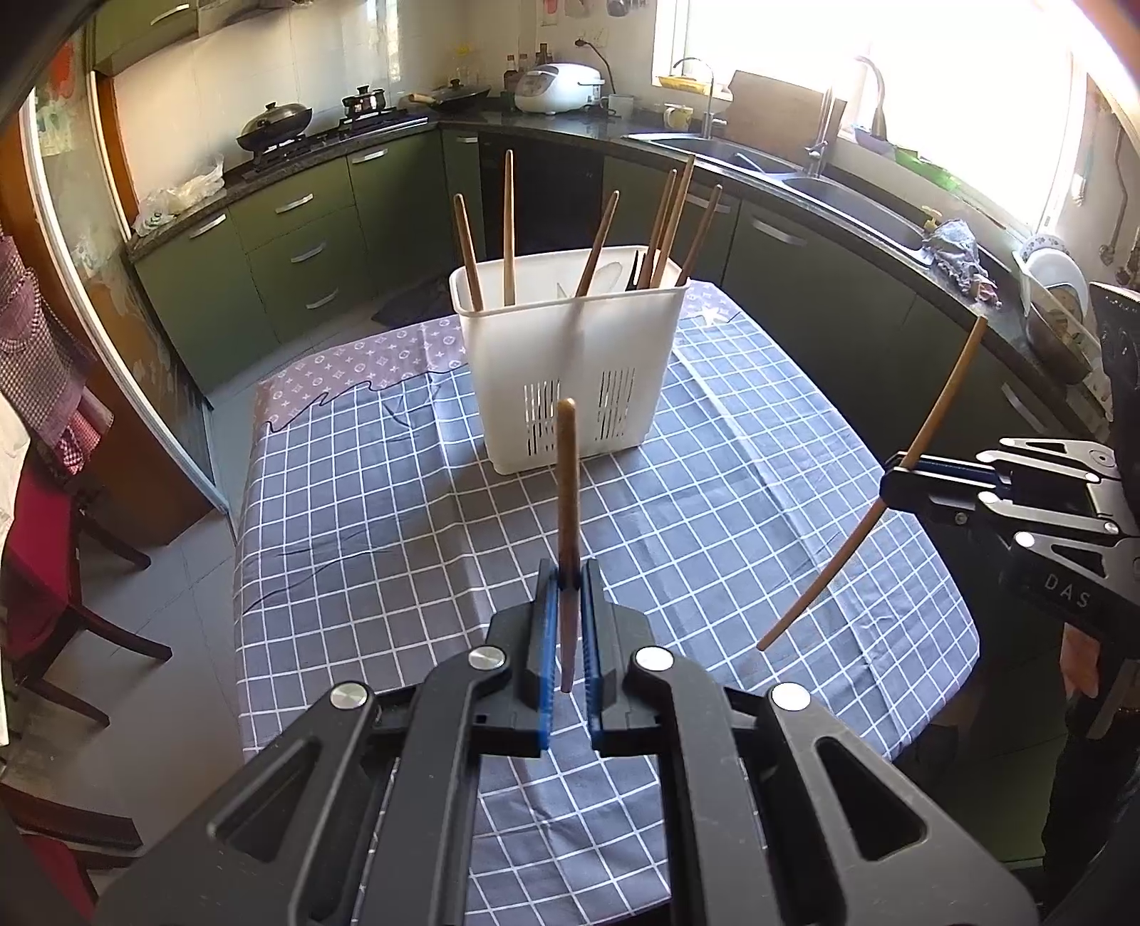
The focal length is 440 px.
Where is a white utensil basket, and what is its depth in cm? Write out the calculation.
Position in the image: (571, 357)
Endpoints: (470, 374), (676, 330)
Size in the image = √((676 − 470)² + (374 − 330)²) = 211 px
Real size ≈ 13.5 cm
Depth = focal length × real size / size in the image = 440 × 13.5 / 211 = 28.2 cm
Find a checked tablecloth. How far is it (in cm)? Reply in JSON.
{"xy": [428, 513], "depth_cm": 32.9}
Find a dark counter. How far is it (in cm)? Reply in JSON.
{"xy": [869, 186], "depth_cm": 83.6}
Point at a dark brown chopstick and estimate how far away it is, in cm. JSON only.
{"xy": [567, 485], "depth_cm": 10.9}
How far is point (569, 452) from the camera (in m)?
0.106
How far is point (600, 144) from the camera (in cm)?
88.6
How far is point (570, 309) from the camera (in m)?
0.237
